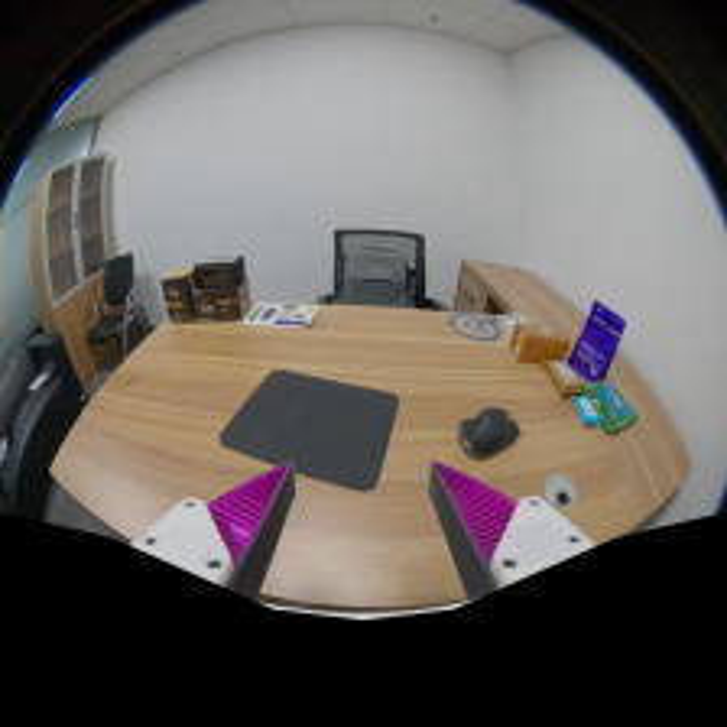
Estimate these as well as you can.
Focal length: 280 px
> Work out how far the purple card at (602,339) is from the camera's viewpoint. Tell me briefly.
The purple card at (602,339) lies at roughly 527 mm from the camera.
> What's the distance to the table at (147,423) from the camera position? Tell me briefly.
The table at (147,423) sits 402 mm from the camera.
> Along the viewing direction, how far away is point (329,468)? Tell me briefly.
The z-distance from the camera to point (329,468) is 379 mm.
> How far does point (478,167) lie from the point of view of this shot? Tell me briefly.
Point (478,167) sits 1397 mm from the camera.
